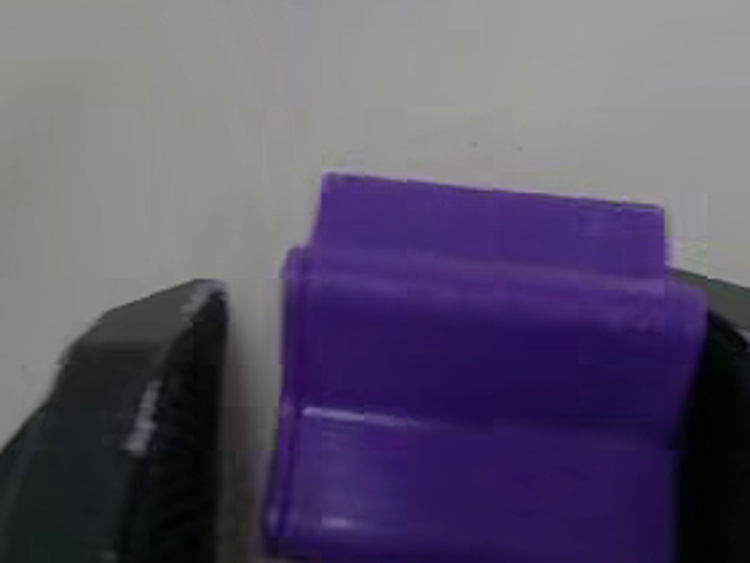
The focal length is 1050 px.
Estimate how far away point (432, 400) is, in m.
0.083
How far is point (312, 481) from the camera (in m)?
0.083
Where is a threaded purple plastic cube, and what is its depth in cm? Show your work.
Pixel: (491, 344)
Edge pixels: (284, 362), (678, 409)
Size in pixels = √((678 − 284)² + (409 − 362)²) = 397 px
Physical size ≈ 3.1 cm
Distance = focal length × physical size ÷ size in pixels = 1050 × 3.1 ÷ 397 = 8.2 cm
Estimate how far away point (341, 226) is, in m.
0.085
